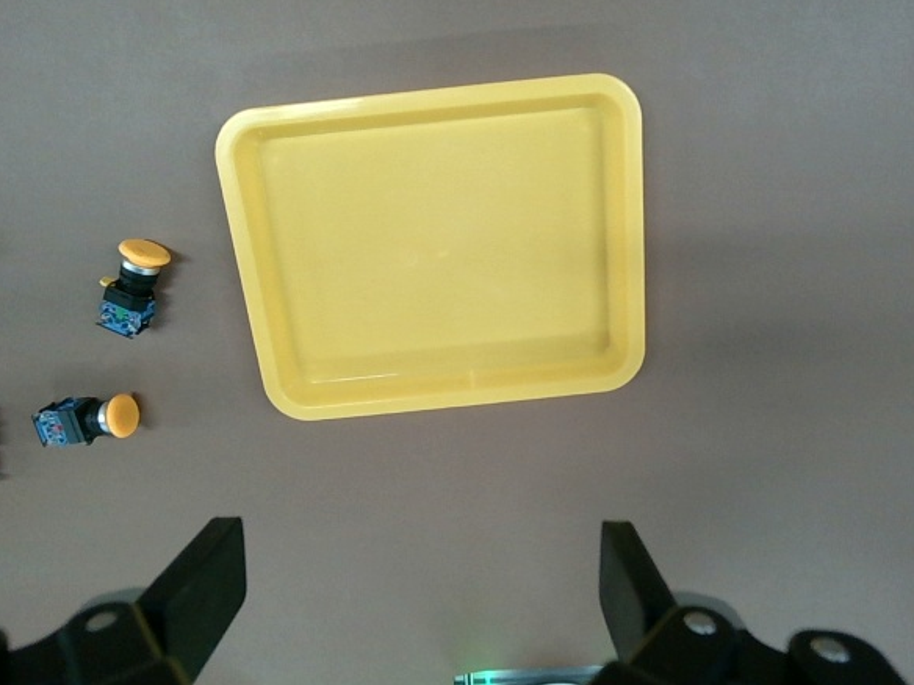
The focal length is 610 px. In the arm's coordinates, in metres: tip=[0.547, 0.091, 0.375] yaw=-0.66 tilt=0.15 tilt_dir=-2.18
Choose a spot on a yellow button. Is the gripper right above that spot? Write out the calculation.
Yellow button: at (144, 254)
Where the gripper would land: (449, 270)
Gap right in the image ≈ -0.250 m
Gap up in the image ≈ 0.022 m
Image right, in the arm's axes = (cos(yaw), sin(yaw)) = (cos(-0.66), sin(-0.66)) = (0.790, -0.613)
Image up, in the arm's axes = (-sin(yaw), cos(yaw)) = (0.613, 0.790)
Move = gap right * image right + gap up * image up = -0.250 * (0.790, -0.613) + 0.022 * (0.613, 0.790) = (-0.184, 0.171) m
New position = tip + move = (0.547, 0.091) + (-0.184, 0.171) = (0.363, 0.262) m
Distance to move = sqrt((-0.184)^2 + 0.171^2) = 0.251 m
Lined up (within 0.02 m)? 0.251 >= 0.02, so no
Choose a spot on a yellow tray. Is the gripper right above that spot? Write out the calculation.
Yellow tray: at (440, 243)
Where the gripper would land: (449, 270)
Gap right in the image ≈ -0.008 m
Gap up in the image ≈ 0.024 m
Image right, in the arm's axes = (cos(yaw), sin(yaw)) = (cos(-0.66), sin(-0.66)) = (0.790, -0.613)
Image up, in the arm's axes = (-sin(yaw), cos(yaw)) = (0.613, 0.790)
Move = gap right * image right + gap up * image up = -0.008 * (0.790, -0.613) + 0.024 * (0.613, 0.790) = (0.008, 0.024) m
New position = tip + move = (0.547, 0.091) + (0.008, 0.024) = (0.555, 0.115) m
Distance to move = sqrt(0.008^2 + 0.024^2) = 0.025 m
Lined up (within 0.02 m)? 0.025 >= 0.02, so no
